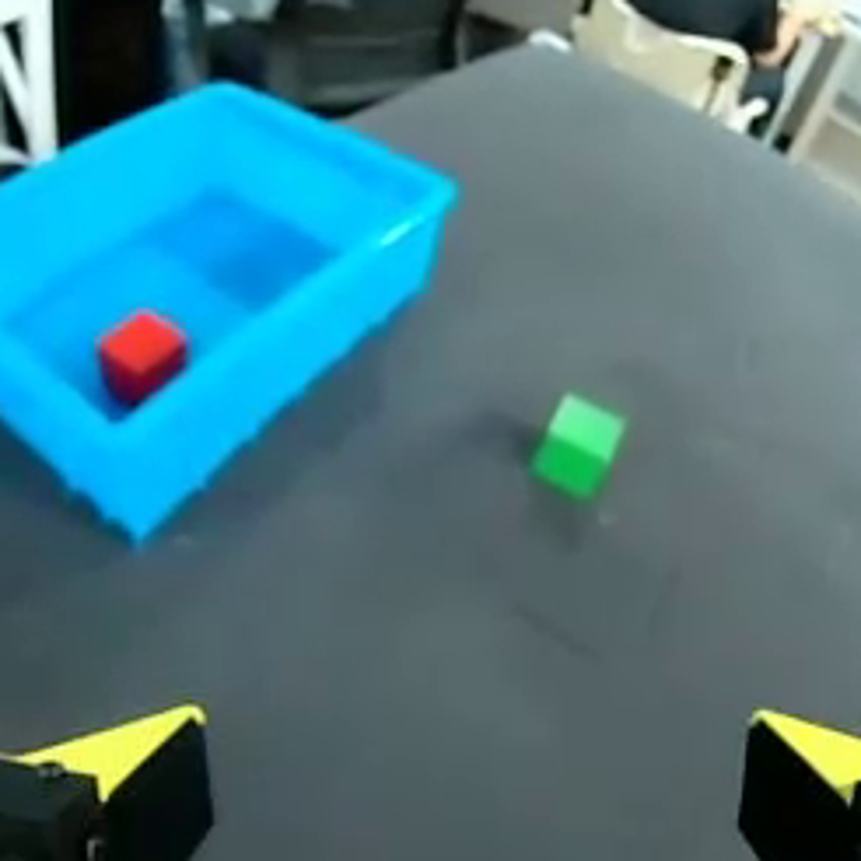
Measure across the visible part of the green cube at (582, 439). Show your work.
Actual size: about 4.6 cm
Endpoints: (556, 492), (600, 405)
Size in pixels = sqrt((600 - 556)^2 + (492 - 405)^2) = 97 px
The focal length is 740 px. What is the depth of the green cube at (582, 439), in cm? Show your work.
Depth = focal length * actual size / size in pixels = 740 * 4.6 / 97 = 35.1 cm
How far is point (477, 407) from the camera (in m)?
0.366
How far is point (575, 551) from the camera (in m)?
0.325
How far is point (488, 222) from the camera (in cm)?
48.1
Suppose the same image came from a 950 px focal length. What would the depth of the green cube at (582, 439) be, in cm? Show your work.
Depth = focal length * actual size / size in pixels = 950 * 4.6 / 97 = 45.1 cm
